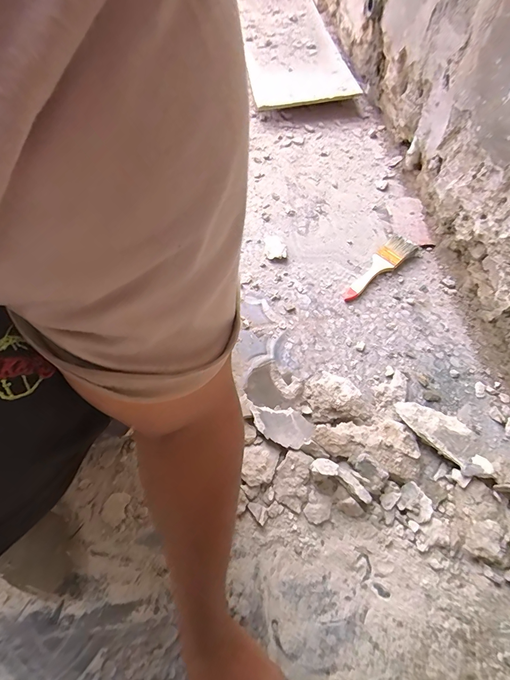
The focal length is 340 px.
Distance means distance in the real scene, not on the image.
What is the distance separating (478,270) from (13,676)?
81.1cm

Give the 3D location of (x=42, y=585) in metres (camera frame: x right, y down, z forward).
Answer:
(-0.248, 0.286, 0.402)

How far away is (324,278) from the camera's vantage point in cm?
60.6

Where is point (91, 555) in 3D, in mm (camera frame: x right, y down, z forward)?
(-204, 270, 431)

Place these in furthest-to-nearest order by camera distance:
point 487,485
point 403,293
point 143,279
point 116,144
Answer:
point 403,293
point 487,485
point 143,279
point 116,144

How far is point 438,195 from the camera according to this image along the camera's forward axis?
1.941 ft

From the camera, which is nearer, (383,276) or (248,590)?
(248,590)

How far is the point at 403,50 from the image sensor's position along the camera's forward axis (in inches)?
23.56

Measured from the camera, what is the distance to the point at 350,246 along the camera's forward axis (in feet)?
2.082

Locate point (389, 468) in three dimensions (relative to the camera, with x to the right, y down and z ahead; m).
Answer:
(0.175, 0.167, 0.448)

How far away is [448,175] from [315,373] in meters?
0.379

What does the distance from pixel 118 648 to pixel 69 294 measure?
0.469m

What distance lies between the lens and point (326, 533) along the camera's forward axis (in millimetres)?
442

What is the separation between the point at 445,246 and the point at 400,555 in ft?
1.598

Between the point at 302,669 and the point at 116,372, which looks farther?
the point at 302,669

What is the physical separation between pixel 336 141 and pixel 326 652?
0.871 meters

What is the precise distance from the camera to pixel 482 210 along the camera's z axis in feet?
1.612

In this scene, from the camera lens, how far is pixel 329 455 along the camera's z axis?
0.456 meters

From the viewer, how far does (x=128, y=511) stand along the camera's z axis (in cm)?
44.8

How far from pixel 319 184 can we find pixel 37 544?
74.3cm

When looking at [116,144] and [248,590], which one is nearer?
[116,144]

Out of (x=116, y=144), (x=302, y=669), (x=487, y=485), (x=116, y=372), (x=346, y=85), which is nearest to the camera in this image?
(x=116, y=144)

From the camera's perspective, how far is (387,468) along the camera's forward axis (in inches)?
17.58
